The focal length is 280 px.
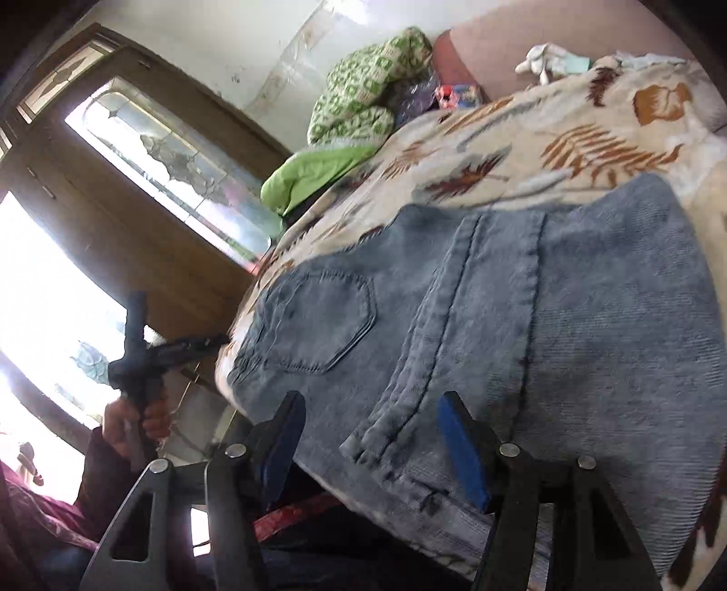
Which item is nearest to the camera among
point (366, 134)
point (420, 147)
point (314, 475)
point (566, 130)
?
point (314, 475)

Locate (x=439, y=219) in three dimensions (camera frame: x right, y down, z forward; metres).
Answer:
(0.065, -0.093, 0.239)

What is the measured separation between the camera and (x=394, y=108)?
60.2 cm

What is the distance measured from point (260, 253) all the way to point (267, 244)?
2.18 inches

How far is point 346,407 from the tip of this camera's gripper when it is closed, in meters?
0.064

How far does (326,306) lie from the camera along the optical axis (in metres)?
0.268

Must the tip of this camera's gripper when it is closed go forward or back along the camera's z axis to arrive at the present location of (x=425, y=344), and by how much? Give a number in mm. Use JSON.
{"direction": "forward", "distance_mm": 33}

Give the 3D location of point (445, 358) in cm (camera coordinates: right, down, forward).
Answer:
(4.2, 2.0, 14.7)

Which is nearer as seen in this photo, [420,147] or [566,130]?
[566,130]

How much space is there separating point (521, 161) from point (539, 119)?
0.392 feet

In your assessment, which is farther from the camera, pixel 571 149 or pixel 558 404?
pixel 571 149

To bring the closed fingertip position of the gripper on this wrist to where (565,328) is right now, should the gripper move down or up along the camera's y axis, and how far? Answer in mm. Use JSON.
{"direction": "up", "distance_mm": 33}

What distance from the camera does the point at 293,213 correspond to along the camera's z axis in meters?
0.715

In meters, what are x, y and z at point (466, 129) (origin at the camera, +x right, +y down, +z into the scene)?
(0.173, -0.336, 0.384)

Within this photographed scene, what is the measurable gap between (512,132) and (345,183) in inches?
17.64

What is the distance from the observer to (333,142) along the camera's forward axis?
1.962 ft

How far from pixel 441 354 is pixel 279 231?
3.867 ft

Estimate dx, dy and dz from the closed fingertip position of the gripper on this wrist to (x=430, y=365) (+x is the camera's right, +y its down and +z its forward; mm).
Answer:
(33, -12, 22)

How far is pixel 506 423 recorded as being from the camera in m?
0.108

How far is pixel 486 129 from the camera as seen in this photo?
331 mm

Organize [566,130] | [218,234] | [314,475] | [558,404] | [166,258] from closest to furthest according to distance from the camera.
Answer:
[558,404]
[314,475]
[566,130]
[166,258]
[218,234]

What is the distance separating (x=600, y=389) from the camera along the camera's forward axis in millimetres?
81

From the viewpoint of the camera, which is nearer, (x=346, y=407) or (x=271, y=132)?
(x=346, y=407)

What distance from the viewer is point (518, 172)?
0.219 m

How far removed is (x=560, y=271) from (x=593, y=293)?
2.6 centimetres

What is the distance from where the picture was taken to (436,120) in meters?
0.498

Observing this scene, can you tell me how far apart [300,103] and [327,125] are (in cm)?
61.1
